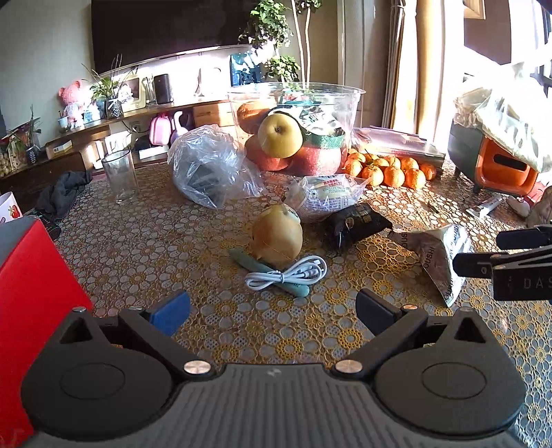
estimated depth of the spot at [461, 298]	0.20 m
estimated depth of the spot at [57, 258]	0.16 m
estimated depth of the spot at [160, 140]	1.46 m
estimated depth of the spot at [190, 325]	0.20 m
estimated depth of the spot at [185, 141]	0.34 m
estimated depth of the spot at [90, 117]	1.42 m
